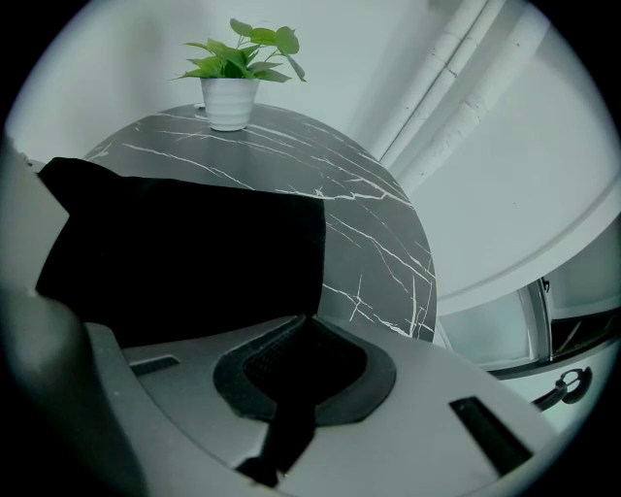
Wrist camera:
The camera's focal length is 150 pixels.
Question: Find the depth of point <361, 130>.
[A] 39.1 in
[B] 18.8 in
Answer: B

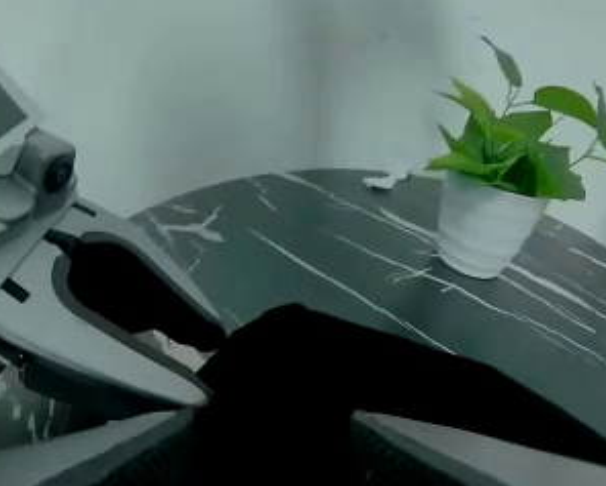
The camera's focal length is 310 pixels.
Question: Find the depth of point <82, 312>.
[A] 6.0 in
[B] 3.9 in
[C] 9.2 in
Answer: B

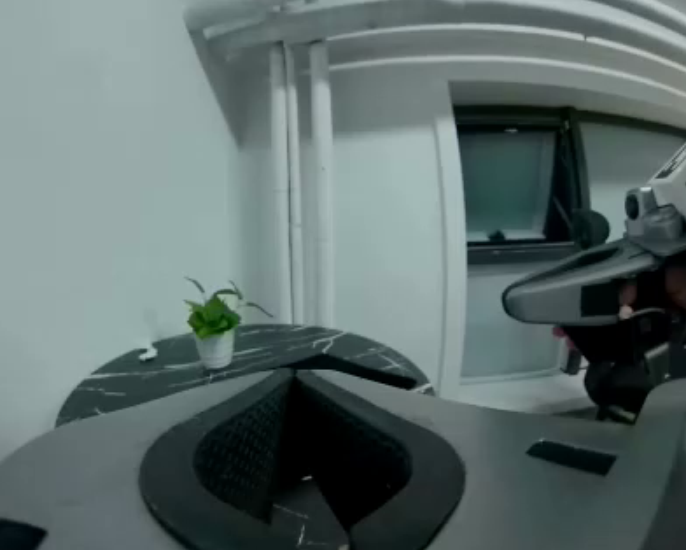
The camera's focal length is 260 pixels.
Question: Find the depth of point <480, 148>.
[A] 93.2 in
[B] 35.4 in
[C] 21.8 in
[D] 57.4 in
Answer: D

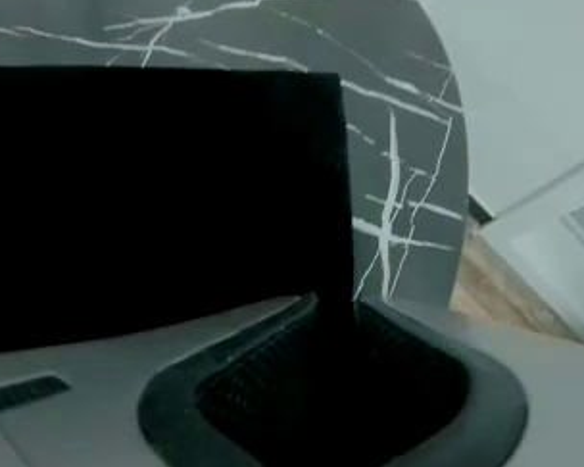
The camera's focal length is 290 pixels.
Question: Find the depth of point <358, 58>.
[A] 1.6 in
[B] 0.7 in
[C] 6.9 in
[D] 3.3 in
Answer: C

